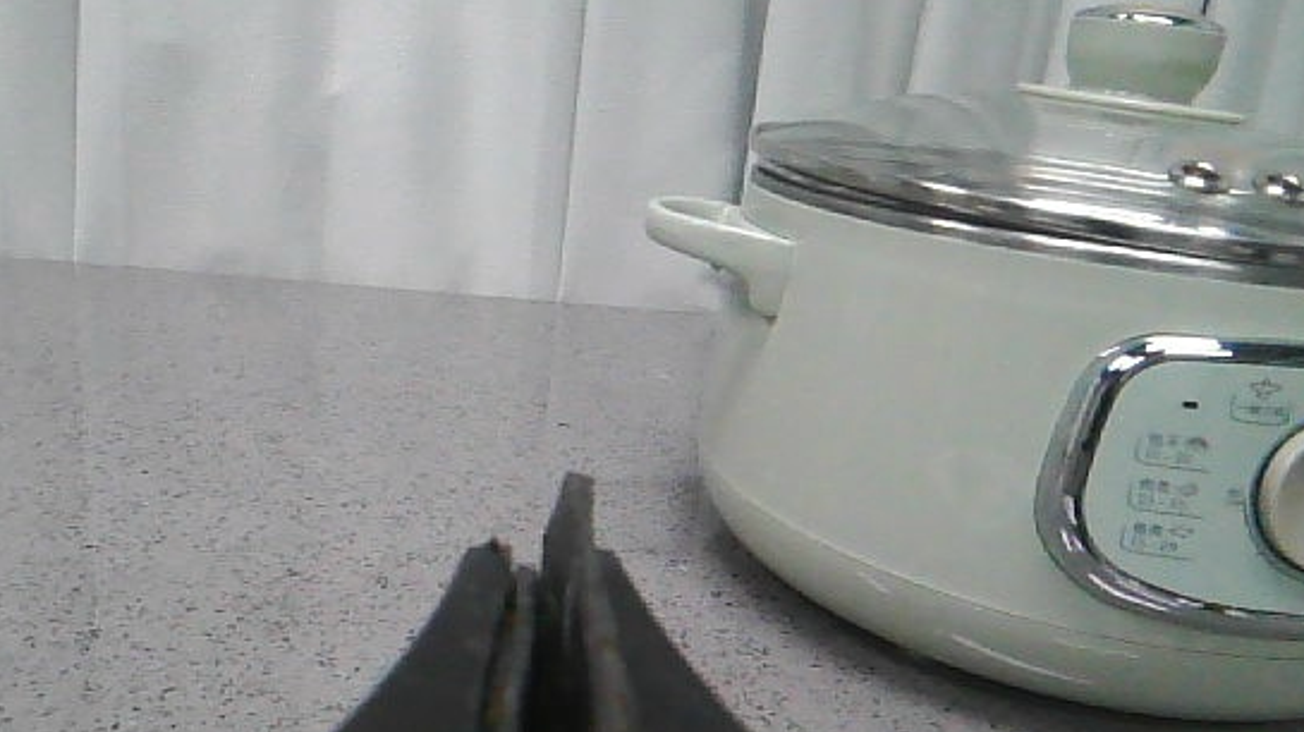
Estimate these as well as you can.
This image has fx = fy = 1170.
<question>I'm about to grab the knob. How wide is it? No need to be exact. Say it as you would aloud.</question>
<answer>three centimetres</answer>
